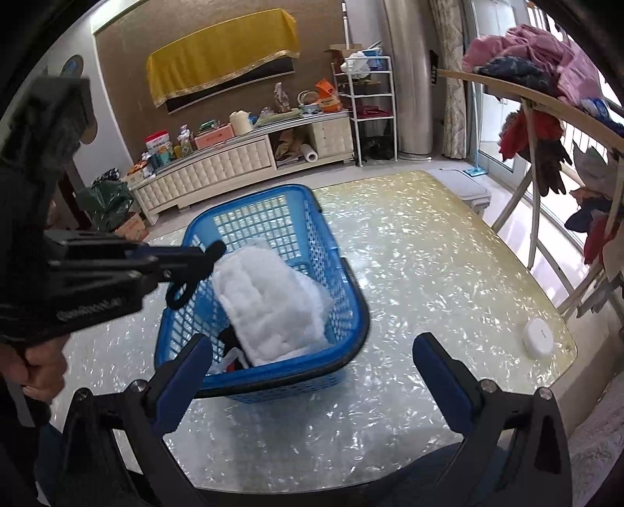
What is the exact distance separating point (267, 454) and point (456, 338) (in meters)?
0.273

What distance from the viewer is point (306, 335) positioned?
20.9 centimetres

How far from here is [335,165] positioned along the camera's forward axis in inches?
67.21

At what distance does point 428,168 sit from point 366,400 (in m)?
1.741

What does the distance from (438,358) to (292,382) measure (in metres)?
0.099

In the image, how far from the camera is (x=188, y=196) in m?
1.588

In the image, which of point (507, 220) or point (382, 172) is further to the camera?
point (382, 172)

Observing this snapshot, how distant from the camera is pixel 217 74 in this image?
1.234 metres

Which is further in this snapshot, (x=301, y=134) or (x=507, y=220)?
(x=301, y=134)

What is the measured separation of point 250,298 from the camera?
219 mm

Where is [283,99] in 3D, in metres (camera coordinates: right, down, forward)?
(-0.210, -1.144, 1.351)

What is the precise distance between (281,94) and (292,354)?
5.573 feet

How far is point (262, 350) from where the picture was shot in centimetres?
19.2

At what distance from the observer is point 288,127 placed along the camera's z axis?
1.418 meters

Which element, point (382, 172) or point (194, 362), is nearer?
point (194, 362)

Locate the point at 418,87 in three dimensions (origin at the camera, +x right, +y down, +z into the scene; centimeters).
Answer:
(75.3, -128.6, 124.6)

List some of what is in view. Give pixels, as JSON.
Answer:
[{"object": "white round disc", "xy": [538, 337]}]

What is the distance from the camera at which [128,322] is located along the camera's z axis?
38.0 cm
